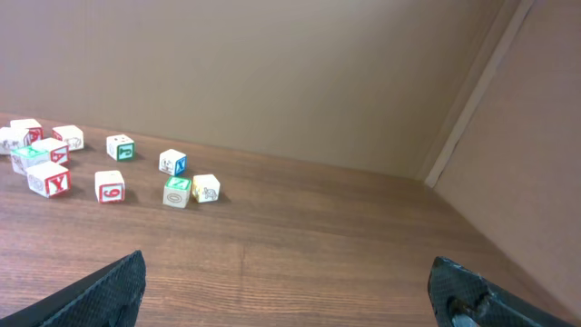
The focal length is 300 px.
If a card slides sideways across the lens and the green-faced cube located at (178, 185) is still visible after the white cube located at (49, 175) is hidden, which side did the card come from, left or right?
Left.
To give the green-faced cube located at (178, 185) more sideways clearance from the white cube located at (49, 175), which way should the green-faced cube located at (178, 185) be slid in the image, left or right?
Right.
